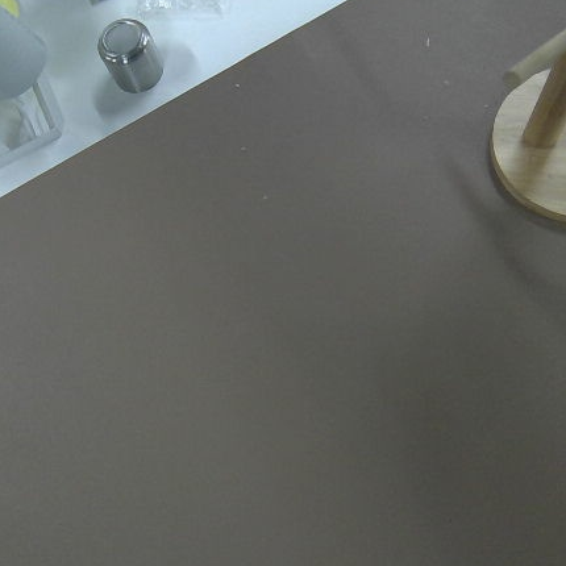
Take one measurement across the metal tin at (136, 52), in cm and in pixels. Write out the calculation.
Real size ≈ 5.3 cm
Edges: (107, 67), (153, 44)
Size in the image = √((153 − 107)² + (67 − 44)²) = 51 px
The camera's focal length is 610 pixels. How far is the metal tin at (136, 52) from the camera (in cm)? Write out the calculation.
Distance from the camera = focal length × real size / size in the image = 610 × 5.3 / 51 = 63.4 cm
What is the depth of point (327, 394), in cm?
43.8
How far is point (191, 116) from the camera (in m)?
0.526
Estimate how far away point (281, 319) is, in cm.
46.0
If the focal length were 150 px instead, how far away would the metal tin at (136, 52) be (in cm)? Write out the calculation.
Distance from the camera = focal length × real size / size in the image = 150 × 5.3 / 51 = 15.6 cm
